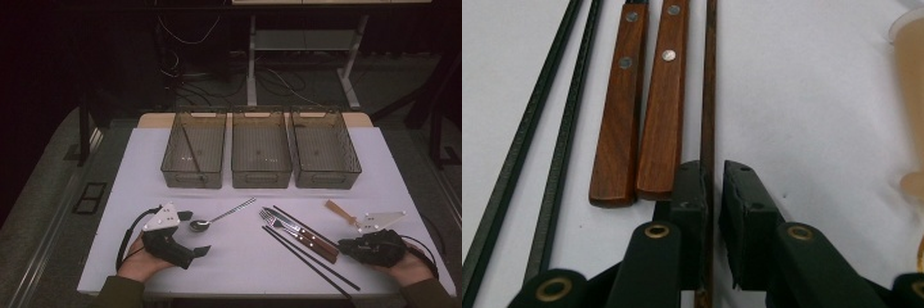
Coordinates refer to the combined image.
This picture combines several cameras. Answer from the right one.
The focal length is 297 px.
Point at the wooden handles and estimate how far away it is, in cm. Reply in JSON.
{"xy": [662, 102], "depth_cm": 11.7}
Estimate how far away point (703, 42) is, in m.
0.140
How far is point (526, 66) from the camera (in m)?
0.140
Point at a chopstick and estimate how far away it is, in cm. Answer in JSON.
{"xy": [708, 82], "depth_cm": 13.1}
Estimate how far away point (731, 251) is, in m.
0.078
